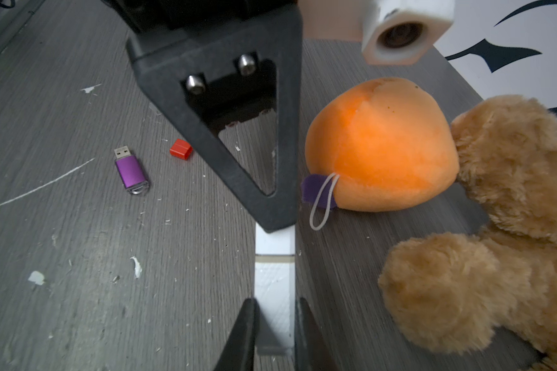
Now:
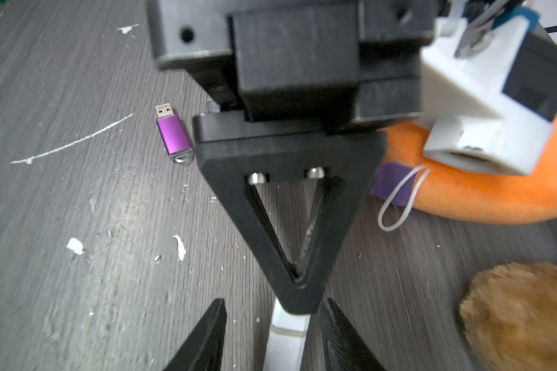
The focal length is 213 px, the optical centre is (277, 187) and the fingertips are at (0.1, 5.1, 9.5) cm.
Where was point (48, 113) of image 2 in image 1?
[14, 165]
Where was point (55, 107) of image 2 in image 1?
[21, 160]
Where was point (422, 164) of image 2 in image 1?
[334, 171]
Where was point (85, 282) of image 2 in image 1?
[45, 309]
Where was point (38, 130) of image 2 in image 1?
[4, 181]
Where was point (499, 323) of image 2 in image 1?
[394, 283]
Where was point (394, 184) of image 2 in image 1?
[317, 191]
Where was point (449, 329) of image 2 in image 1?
[380, 305]
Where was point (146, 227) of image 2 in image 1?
[105, 253]
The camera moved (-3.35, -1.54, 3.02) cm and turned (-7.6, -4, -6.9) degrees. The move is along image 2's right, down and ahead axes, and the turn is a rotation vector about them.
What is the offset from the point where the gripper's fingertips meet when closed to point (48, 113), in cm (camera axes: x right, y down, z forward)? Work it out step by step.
In image 1: (14, 165)
Lens distortion: small
Without the rotation = (14, 165) rotated by (7.6, 4, 6.9) degrees = (47, 109)
Shift in y = 109 - 113 = -4 px, too small to triangulate
Estimated depth ≈ 16.1 cm
Right of the camera ≈ -17.4 cm
Down from the camera ≈ -5.3 cm
From the fingertips = (right, down, depth) - fingertips = (-17.4, -5.3, 16.1) - (0.1, 5.1, 9.5) = (-17.5, -10.4, 6.6) cm
Between the fingers? no
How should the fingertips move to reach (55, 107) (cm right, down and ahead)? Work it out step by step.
In image 1: (21, 160)
Lens distortion: small
Without the rotation = (21, 160) rotated by (7.6, 4, 6.9) degrees = (53, 105)
Shift in x = 53 - 55 = -2 px, too small to triangulate
Estimated depth ≈ 16.3 cm
Right of the camera ≈ -17.1 cm
Down from the camera ≈ -5.7 cm
From the fingertips = (right, down, depth) - fingertips = (-17.1, -5.7, 16.3) - (0.1, 5.1, 9.5) = (-17.2, -10.8, 6.8) cm
Between the fingers? no
